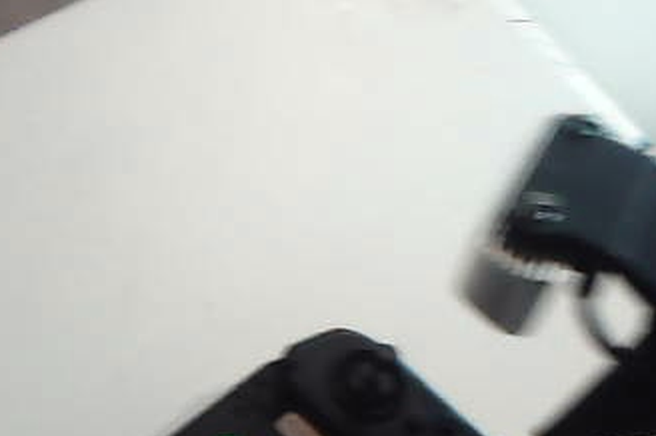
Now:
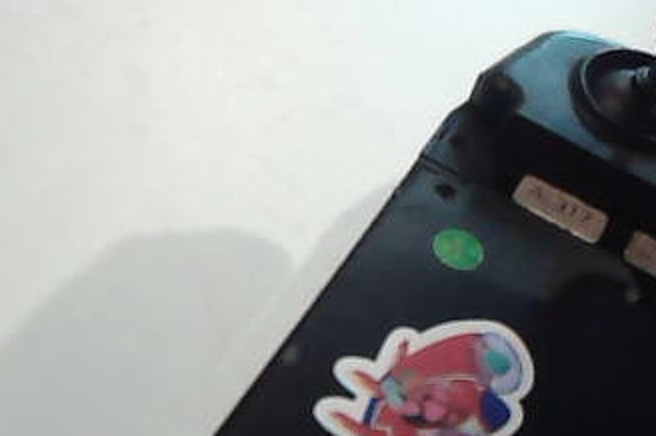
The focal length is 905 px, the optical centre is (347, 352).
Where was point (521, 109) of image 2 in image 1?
[294, 375]
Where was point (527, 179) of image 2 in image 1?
[289, 413]
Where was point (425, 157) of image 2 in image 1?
[241, 387]
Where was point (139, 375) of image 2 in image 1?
out of view
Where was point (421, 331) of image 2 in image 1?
out of view
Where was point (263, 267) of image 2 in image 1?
[138, 420]
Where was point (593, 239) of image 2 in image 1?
out of view
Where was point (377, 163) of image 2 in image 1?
[234, 367]
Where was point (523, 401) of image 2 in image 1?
out of view
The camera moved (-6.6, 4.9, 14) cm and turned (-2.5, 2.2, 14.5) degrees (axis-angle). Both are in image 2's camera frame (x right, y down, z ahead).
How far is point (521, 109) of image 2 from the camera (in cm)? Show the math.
Match in image 1: (294, 375)
Lens distortion: small
Without the rotation = (294, 375) rotated by (2.5, -2.2, -14.5) degrees = (262, 353)
Shift in x = 262 − 521 = -259 px
Pixels from centre = 262 − 347 = -85 px
Depth = (focal length × move right − pixels from centre × move ahead) ÷ shift = (905 × (-6.6) − (-85) × 14) ÷ (-259) = (-5973 − (-1190)) ÷ (-259) = -4783 ÷ (-259) = 18.5 cm
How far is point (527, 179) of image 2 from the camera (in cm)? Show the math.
Match in image 1: (289, 413)
Lens distortion: small
Without the rotation = (289, 413) rotated by (2.5, -2.2, -14.5) degrees = (267, 391)
Shift in x = 267 − 527 = -260 px
Pixels from centre = 267 − 347 = -80 px
Depth = (focal length × move right − pixels from centre × move ahead) ÷ shift = (905 × (-6.6) − (-80) × 14) ÷ (-260) = (-5973 − (-1120)) ÷ (-260) = -4853 ÷ (-260) = 18.7 cm
